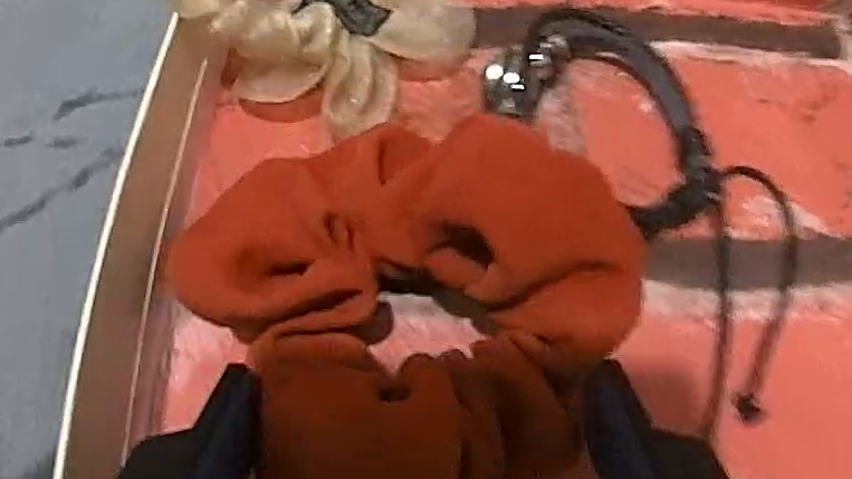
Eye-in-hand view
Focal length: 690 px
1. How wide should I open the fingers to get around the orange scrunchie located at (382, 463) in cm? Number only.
7.3
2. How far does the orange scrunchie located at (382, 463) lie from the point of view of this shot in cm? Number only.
10.9
